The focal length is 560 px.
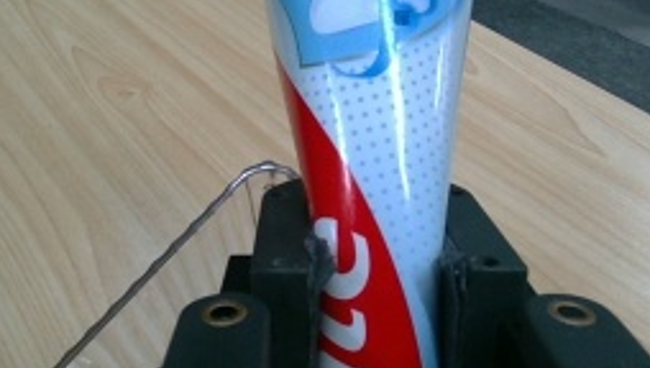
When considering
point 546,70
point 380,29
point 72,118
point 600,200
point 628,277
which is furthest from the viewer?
point 546,70

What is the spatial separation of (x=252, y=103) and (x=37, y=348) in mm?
164

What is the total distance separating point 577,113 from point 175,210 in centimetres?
22.1

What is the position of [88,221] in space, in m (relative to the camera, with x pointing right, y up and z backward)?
(-0.113, -0.018, -0.263)

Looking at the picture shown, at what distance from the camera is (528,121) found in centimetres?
30.5

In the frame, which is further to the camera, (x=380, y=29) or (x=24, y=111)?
(x=24, y=111)

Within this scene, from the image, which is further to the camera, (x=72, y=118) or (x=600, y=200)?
(x=72, y=118)

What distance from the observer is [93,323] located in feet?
0.754

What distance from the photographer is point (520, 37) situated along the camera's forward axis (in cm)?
132.9

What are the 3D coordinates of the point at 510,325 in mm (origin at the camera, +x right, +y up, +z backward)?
(25, -19, -75)

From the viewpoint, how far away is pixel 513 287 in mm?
77

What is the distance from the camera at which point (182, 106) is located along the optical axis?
313 millimetres

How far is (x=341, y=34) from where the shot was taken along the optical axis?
0.078m

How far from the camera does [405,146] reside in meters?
0.080

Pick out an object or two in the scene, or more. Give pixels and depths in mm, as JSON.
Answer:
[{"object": "toothpaste tube", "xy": [367, 129], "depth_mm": 79}]

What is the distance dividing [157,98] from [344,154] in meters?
0.261

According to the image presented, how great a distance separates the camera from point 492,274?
7.6 centimetres

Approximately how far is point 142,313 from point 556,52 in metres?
1.272
